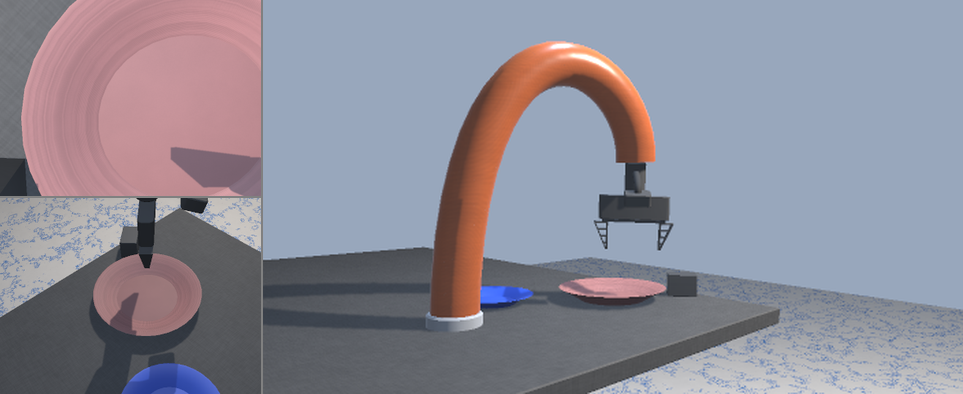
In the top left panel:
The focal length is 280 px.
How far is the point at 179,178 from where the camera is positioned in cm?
21.2

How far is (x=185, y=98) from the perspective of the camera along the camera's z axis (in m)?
0.20

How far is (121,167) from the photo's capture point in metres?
0.21

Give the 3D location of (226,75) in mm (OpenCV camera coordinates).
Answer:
(65, -15, 191)

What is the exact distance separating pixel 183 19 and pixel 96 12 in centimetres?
5.4

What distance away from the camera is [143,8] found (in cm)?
16.9

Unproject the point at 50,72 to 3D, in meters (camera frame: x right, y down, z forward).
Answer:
(-0.049, -0.015, 0.172)

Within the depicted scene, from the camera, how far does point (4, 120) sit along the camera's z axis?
0.20 m

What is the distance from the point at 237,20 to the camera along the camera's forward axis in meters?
0.18

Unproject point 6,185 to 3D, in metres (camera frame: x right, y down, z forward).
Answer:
(-0.077, 0.055, 0.179)

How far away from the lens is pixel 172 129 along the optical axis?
201 mm

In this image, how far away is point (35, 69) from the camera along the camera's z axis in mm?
167

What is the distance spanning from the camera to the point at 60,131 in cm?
18.9
